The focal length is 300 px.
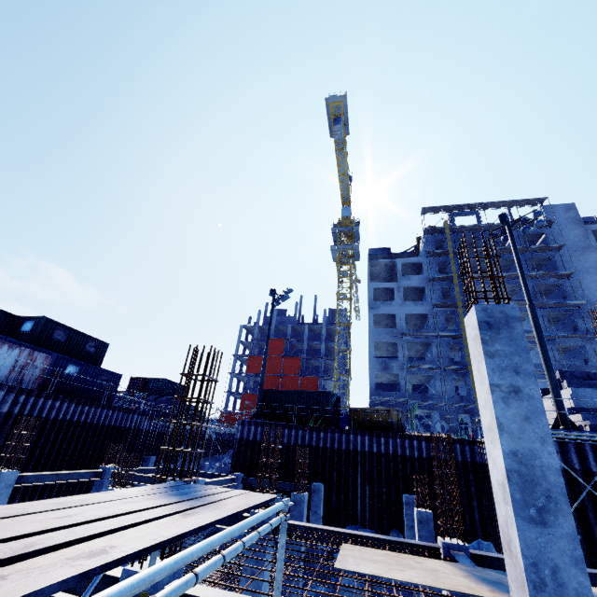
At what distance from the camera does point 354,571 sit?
204 inches

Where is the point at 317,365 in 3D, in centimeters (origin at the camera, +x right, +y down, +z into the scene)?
(428, 1491, 6675)

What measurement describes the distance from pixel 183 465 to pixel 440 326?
1519 inches

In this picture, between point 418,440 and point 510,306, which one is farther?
point 418,440

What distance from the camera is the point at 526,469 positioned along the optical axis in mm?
3695

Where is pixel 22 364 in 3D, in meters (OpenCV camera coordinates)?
(-16.23, 3.87, 17.58)

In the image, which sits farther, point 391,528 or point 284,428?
point 284,428

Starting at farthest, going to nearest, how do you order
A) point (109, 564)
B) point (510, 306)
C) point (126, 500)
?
point (510, 306) → point (126, 500) → point (109, 564)

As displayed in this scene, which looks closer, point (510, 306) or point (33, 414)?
point (510, 306)

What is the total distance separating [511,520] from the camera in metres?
3.59

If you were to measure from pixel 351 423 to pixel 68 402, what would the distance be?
18684mm

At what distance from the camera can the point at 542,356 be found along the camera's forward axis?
13312mm

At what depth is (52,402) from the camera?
16953 millimetres

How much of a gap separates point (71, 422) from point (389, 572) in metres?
19.9

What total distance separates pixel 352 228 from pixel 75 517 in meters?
61.6

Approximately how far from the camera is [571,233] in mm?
39625

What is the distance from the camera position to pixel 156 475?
15.3 ft

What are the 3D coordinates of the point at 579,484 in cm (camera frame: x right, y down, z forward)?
(993, 657, 1054)

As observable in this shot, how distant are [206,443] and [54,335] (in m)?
25.4

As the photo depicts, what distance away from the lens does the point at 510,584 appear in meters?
3.64

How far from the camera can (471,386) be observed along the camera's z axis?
33906 mm

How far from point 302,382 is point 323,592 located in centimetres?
5707

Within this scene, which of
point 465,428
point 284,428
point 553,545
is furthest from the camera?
point 465,428
